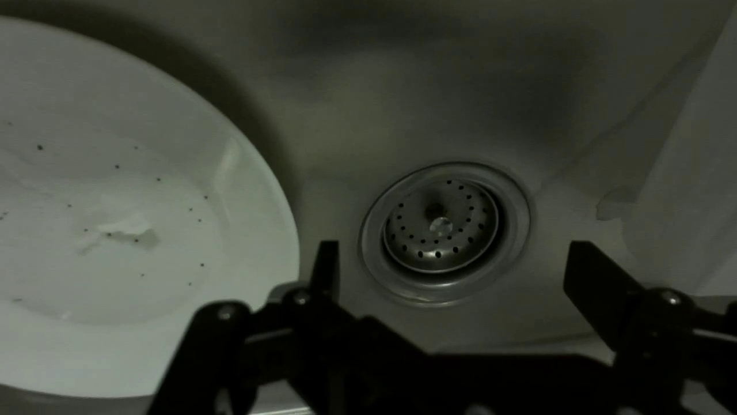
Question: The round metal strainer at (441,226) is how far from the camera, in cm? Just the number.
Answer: 28.3

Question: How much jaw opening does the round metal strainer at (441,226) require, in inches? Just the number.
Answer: 3.0

